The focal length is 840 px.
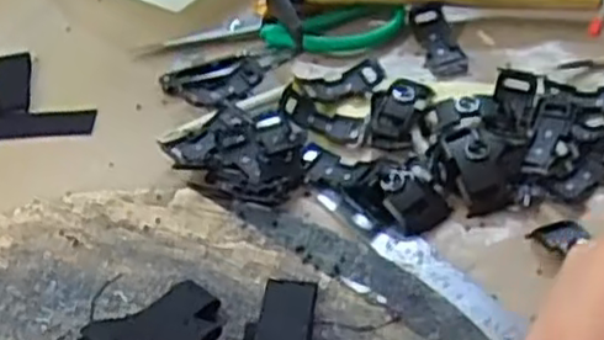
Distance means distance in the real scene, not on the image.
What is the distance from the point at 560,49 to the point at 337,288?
266 mm

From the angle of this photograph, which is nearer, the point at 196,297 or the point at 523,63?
the point at 196,297

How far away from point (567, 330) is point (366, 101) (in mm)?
336

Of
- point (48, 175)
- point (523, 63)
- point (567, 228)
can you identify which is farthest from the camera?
point (523, 63)

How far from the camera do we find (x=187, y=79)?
58.0cm

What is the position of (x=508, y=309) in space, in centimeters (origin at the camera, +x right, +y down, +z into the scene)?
(10.5, 7.1, 42.8)

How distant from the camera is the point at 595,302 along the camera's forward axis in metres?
0.241

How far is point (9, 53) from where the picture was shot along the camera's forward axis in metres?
0.619

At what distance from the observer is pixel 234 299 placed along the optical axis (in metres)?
0.424

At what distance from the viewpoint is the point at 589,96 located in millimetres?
547

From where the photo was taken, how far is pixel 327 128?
541 mm

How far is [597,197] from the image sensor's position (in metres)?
0.487

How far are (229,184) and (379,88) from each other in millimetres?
128

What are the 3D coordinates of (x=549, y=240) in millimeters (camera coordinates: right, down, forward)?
(133, 38, 458)

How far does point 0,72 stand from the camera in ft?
1.985

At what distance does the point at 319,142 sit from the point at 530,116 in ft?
0.430

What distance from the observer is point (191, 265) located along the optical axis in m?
0.442

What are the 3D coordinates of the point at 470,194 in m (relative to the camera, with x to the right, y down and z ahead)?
(0.096, 0.014, 0.484)

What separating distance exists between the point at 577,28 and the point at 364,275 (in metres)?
0.292

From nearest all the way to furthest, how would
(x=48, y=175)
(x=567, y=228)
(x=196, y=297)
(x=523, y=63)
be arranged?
(x=196, y=297), (x=567, y=228), (x=48, y=175), (x=523, y=63)

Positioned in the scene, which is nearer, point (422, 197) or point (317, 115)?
point (422, 197)

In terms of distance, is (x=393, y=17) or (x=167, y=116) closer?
(x=167, y=116)

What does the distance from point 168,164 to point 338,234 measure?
0.115 metres
